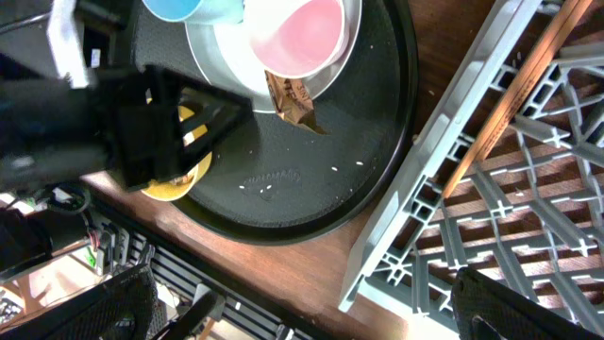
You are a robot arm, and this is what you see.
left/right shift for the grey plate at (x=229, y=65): left: 8 cm
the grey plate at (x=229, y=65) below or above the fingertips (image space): above
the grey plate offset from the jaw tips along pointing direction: 29 cm
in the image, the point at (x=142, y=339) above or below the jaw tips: below
